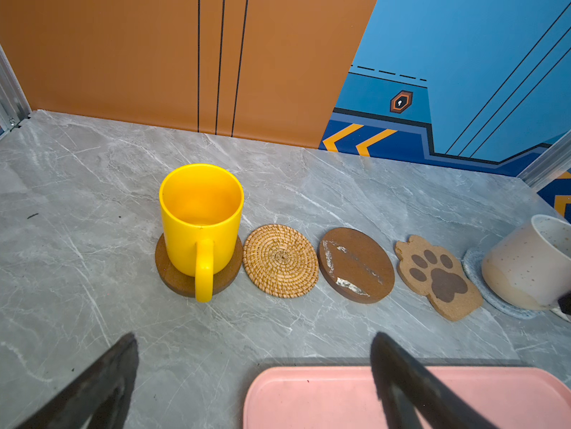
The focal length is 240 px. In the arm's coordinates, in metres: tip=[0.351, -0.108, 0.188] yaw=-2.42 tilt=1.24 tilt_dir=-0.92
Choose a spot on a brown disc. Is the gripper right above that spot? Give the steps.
Brown disc: at (357, 270)
Where the gripper would land: (214, 412)
Offset right in the picture ≈ 0.179 m
Offset up in the picture ≈ 0.144 m
Picture right, in the arm's axes = (cos(yaw), sin(yaw)) = (cos(-2.42), sin(-2.42)) = (-0.751, -0.661)
Picture up, in the arm's axes = (-sin(yaw), cos(yaw)) = (0.661, -0.751)
Move = offset right · picture right + offset up · picture up = 0.179 · (-0.751, -0.661) + 0.144 · (0.661, -0.751) = (-0.039, -0.226) m
New position = tip + move = (0.351, -0.108) + (-0.039, -0.226) = (0.312, -0.334) m
Distance to move = √((-0.039)² + (-0.226)²) = 0.229 m
Lined up (within 0.02 m)? 0.229 ≥ 0.02, so no
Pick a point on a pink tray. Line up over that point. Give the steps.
Pink tray: at (312, 397)
Where the gripper would land: (214, 412)
Offset right in the picture ≈ 0.093 m
Offset up in the picture ≈ 0.012 m
Picture right, in the arm's axes = (cos(yaw), sin(yaw)) = (cos(-2.42), sin(-2.42)) = (-0.751, -0.661)
Picture up, in the arm's axes = (-sin(yaw), cos(yaw)) = (0.661, -0.751)
Move = offset right · picture right + offset up · picture up = 0.093 · (-0.751, -0.661) + 0.012 · (0.661, -0.751) = (-0.062, -0.070) m
New position = tip + move = (0.351, -0.108) + (-0.062, -0.070) = (0.289, -0.178) m
Distance to move = √((-0.062)² + (-0.070)²) = 0.094 m
Lined up to begin with (within 0.02 m)? 0.094 ≥ 0.02, so no
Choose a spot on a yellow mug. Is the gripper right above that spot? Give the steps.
Yellow mug: at (200, 191)
Where the gripper would land: (214, 412)
Offset right in the picture ≈ -0.041 m
Offset up in the picture ≈ 0.179 m
Picture right, in the arm's axes = (cos(yaw), sin(yaw)) = (cos(-2.42), sin(-2.42)) = (-0.751, -0.661)
Picture up, in the arm's axes = (-sin(yaw), cos(yaw)) = (0.661, -0.751)
Move = offset right · picture right + offset up · picture up = -0.041 · (-0.751, -0.661) + 0.179 · (0.661, -0.751) = (0.149, -0.107) m
New position = tip + move = (0.351, -0.108) + (0.149, -0.107) = (0.500, -0.215) m
Distance to move = √(0.149² + (-0.107)²) = 0.183 m
Lined up (within 0.02 m)? 0.183 ≥ 0.02, so no
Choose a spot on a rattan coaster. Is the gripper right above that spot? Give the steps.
Rattan coaster: at (279, 255)
Where the gripper would land: (214, 412)
Offset right in the picture ≈ 0.071 m
Offset up in the picture ≈ 0.159 m
Picture right, in the arm's axes = (cos(yaw), sin(yaw)) = (cos(-2.42), sin(-2.42)) = (-0.751, -0.661)
Picture up, in the arm's axes = (-sin(yaw), cos(yaw)) = (0.661, -0.751)
Move = offset right · picture right + offset up · picture up = 0.071 · (-0.751, -0.661) + 0.159 · (0.661, -0.751) = (0.052, -0.166) m
New position = tip + move = (0.351, -0.108) + (0.052, -0.166) = (0.403, -0.274) m
Distance to move = √(0.052² + (-0.166)²) = 0.174 m
Lined up (within 0.02 m)? 0.174 ≥ 0.02, so no
